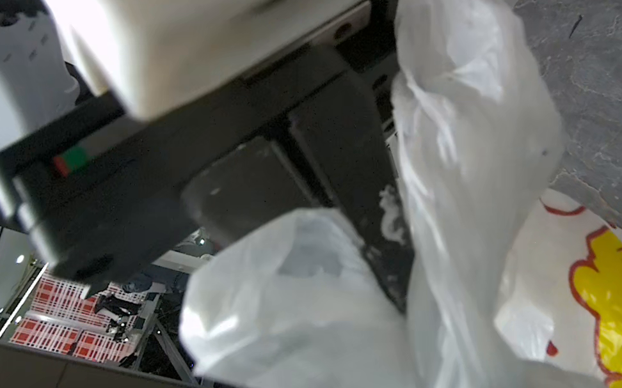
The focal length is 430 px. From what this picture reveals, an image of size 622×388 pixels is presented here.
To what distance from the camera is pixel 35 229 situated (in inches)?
4.06

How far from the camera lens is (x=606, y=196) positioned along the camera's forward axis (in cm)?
33.9

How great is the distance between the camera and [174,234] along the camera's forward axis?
0.11 metres

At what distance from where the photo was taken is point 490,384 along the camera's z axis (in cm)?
7.4

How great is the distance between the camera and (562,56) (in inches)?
17.15

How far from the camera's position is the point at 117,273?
4.40 inches

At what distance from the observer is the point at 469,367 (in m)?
0.08
